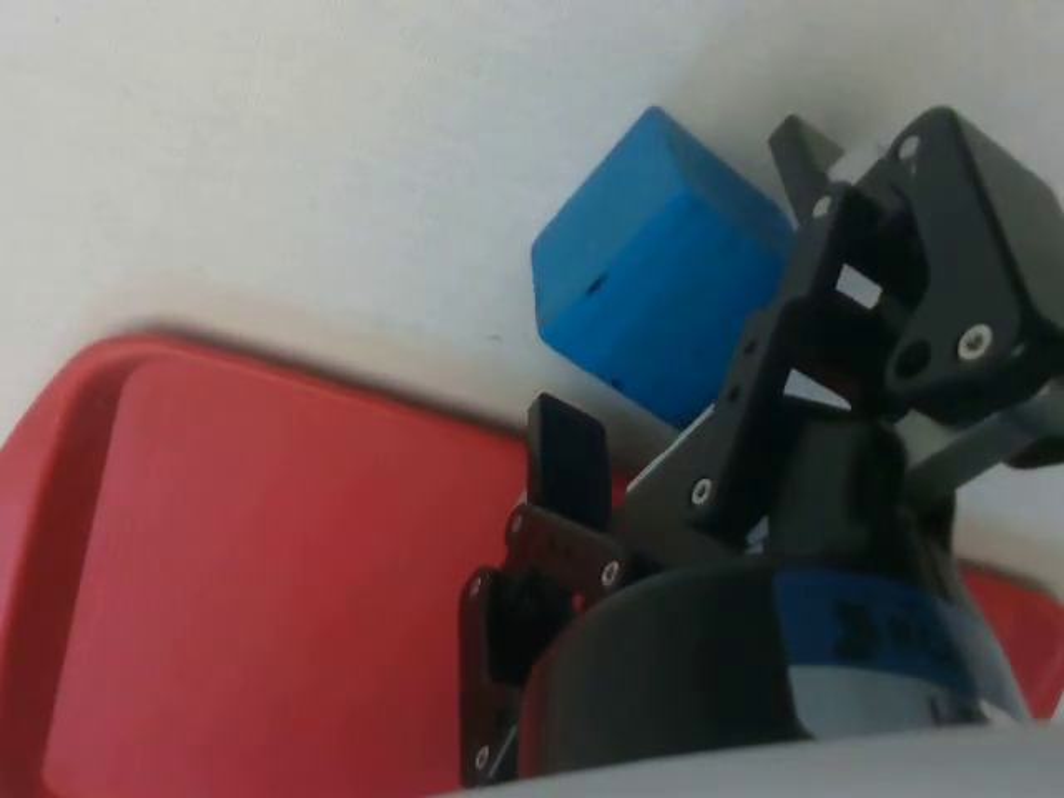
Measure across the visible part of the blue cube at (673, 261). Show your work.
Physical size ≈ 6.2 cm
Opposite edges: (584, 368), (742, 179)
Apparent size = √((742 - 584)² + (368 - 179)²) = 246 px
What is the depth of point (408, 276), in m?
0.276
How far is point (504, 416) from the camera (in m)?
0.308
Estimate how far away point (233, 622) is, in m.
0.356
